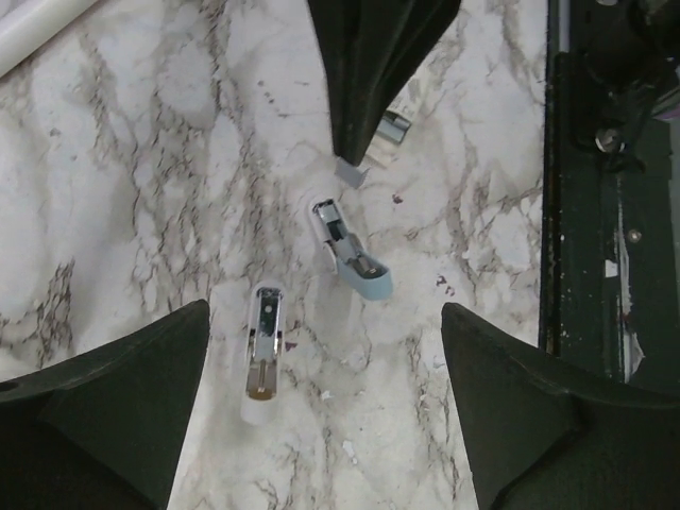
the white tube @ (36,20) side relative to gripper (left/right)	left
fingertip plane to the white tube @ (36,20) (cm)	26.8
